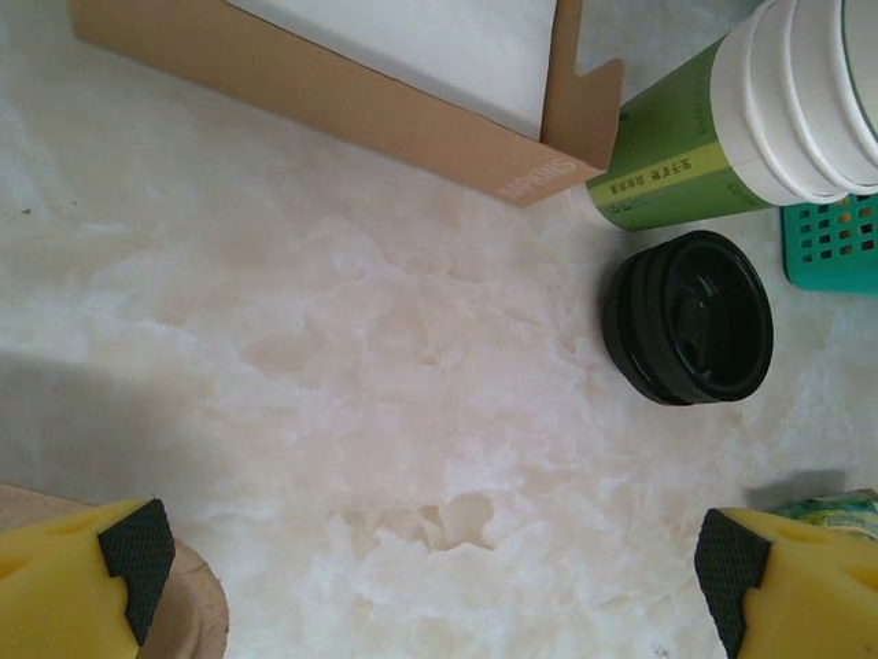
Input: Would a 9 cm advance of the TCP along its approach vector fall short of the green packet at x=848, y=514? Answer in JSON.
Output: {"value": true}
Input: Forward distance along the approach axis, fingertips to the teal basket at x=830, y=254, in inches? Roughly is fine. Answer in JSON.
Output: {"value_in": 11}
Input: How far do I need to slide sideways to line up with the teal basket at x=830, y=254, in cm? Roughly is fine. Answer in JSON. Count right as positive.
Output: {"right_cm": 27}
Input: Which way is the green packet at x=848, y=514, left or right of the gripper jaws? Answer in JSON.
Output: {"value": "right"}
